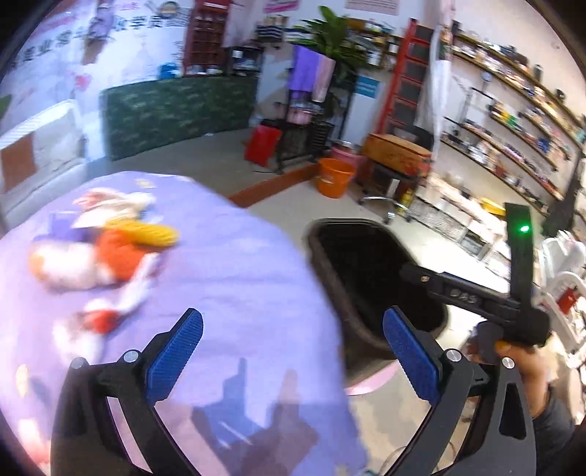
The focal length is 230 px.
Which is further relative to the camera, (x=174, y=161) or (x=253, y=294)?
(x=174, y=161)

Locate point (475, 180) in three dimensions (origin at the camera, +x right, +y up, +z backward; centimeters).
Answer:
(166.4, 60.3, -149.9)

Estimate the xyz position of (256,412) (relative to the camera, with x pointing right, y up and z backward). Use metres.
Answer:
(-0.031, -0.137, -0.147)

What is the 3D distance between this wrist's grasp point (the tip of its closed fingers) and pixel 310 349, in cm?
10.8

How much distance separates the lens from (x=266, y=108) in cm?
250.3

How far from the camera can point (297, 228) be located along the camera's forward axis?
1.418 m

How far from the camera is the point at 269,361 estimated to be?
186 mm

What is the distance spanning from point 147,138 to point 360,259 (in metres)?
2.251

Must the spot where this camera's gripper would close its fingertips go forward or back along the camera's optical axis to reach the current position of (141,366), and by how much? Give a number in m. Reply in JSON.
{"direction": "back", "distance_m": 0.072}

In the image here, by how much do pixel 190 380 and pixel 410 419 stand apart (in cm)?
94.2

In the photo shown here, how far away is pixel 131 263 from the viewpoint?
210 mm

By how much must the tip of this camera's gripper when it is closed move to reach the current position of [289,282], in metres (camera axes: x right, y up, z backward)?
(-0.005, -0.009, -0.134)

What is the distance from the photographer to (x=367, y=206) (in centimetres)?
181.9

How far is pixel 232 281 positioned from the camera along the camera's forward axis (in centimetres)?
24.8

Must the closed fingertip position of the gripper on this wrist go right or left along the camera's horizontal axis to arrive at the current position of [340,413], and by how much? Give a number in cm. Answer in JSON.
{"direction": "right", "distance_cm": 4.4}

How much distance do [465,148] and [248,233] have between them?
2097 millimetres

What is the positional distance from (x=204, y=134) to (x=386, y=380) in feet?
8.814

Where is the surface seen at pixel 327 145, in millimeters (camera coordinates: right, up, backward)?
(326, 1000, -2068)

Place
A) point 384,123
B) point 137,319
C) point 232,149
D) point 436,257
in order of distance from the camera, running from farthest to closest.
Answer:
1. point 232,149
2. point 384,123
3. point 436,257
4. point 137,319

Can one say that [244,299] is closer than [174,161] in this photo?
Yes

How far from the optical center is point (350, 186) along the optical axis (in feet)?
6.771

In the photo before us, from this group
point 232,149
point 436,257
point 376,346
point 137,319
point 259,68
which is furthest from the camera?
point 259,68

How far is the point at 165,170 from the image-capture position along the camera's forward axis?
1.469m

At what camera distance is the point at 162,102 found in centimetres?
157.8

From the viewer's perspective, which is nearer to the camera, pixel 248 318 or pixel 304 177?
pixel 248 318

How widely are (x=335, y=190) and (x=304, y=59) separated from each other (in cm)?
105.3

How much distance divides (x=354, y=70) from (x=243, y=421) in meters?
2.506
